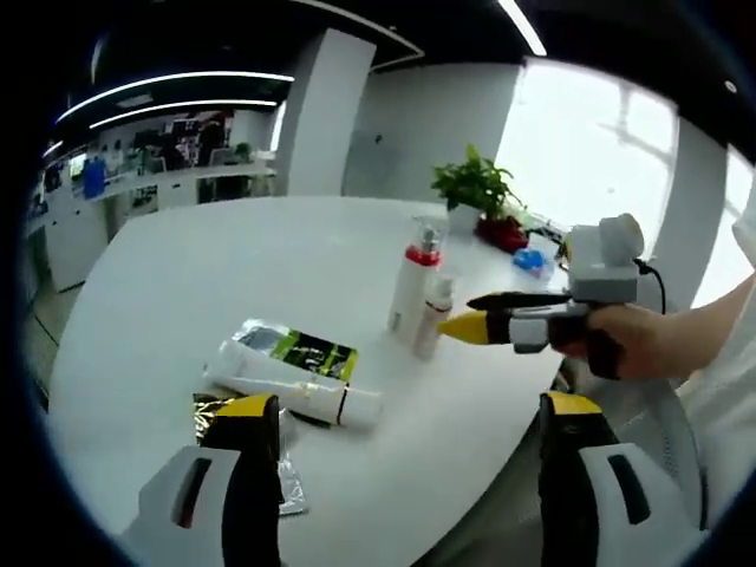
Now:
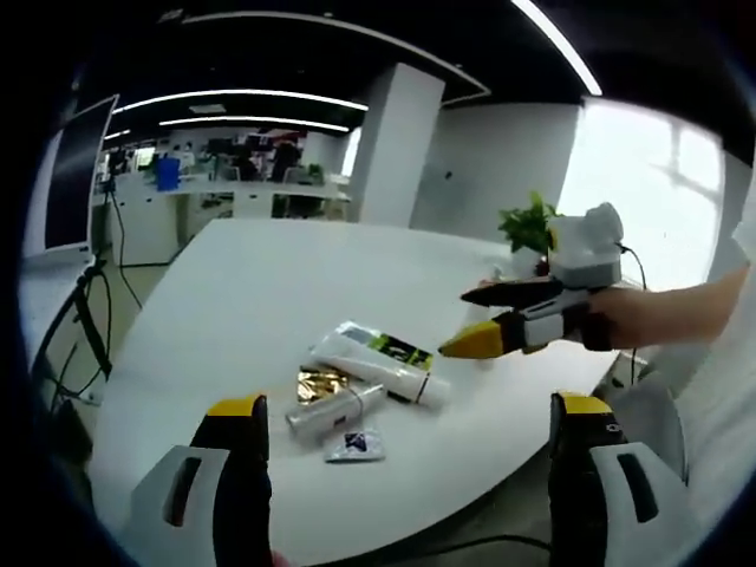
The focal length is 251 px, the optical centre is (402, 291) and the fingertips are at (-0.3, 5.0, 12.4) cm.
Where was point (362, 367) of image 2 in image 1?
[262, 387]
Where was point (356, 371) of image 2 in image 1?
[257, 392]
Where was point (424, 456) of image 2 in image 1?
[358, 500]
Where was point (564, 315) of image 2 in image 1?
[549, 322]
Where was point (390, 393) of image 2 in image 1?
[301, 417]
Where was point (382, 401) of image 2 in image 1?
[292, 429]
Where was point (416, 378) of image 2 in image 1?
[332, 393]
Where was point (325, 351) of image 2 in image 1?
[217, 370]
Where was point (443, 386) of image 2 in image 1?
[369, 400]
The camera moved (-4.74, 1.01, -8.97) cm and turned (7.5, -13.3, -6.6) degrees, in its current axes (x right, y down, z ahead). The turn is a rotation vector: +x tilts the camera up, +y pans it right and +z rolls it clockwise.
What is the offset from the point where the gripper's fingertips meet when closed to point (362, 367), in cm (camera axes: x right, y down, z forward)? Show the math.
In image 1: (262, 387)
Lens distortion: too large to triangulate
Depth ≈ 30.4 cm
Right of the camera ≈ -5.1 cm
Down from the camera ≈ 9.7 cm
Offset = (right, down, depth) - fingertips = (-5.1, 9.7, 30.4) - (-0.3, 5.0, 12.4) = (-4.8, 4.7, 18.0) cm
If I closed now, would that point be between the fingertips? no
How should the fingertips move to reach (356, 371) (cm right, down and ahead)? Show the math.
In image 1: (257, 392)
Lens distortion: too large to triangulate
Depth ≈ 30.2 cm
Right of the camera ≈ -5.8 cm
Down from the camera ≈ 10.1 cm
Offset = (right, down, depth) - fingertips = (-5.8, 10.1, 30.2) - (-0.3, 5.0, 12.4) = (-5.5, 5.1, 17.8) cm
If I closed now, would that point be between the fingertips? no
